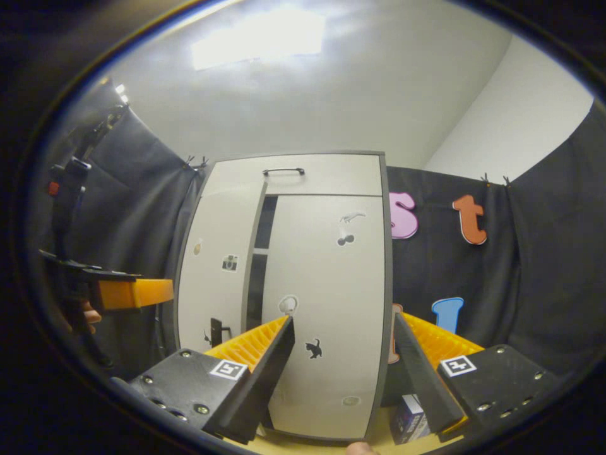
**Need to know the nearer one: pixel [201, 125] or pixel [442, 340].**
Pixel [442, 340]

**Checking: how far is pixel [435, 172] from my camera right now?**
77.8cm

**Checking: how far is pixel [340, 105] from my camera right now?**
123.6cm

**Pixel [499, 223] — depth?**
58.8cm

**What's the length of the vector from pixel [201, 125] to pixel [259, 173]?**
150.8cm

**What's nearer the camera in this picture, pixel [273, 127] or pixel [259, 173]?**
Pixel [259, 173]

